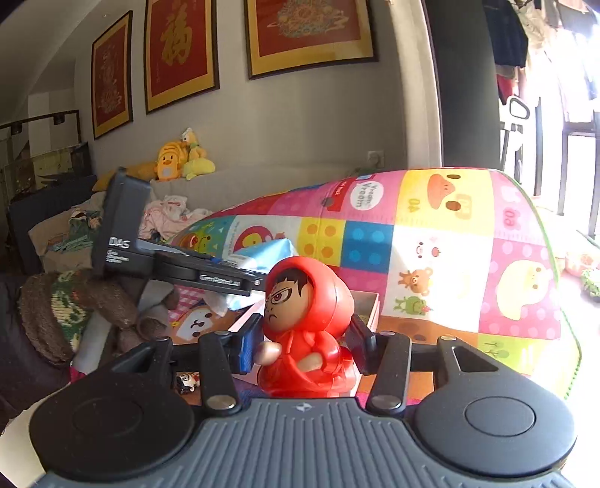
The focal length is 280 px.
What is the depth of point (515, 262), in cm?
42.1
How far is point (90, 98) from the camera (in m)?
1.787
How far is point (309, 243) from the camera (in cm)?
58.9
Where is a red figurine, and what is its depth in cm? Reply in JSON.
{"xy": [309, 309], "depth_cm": 11.7}
